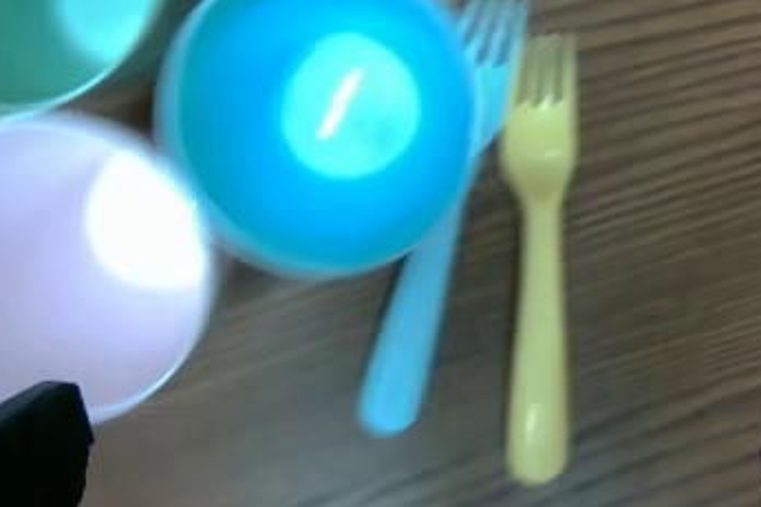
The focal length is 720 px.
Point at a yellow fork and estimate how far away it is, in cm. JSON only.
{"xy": [541, 124], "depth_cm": 24.8}
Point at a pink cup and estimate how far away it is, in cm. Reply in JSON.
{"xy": [47, 265], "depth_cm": 18.1}
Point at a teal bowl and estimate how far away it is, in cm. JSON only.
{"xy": [316, 89], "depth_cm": 24.8}
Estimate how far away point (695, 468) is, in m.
0.268
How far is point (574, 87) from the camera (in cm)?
25.4
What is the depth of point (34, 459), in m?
0.085
